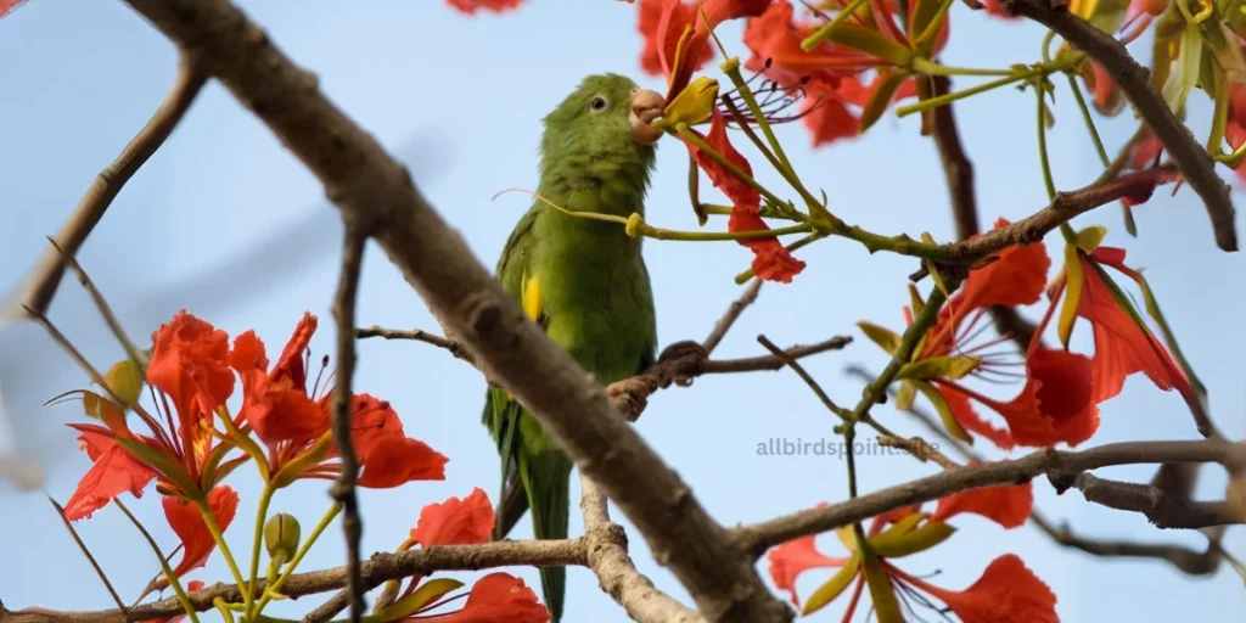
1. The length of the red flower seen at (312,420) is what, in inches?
Around 3.6in
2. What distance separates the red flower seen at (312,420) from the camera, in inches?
Around 24.5in
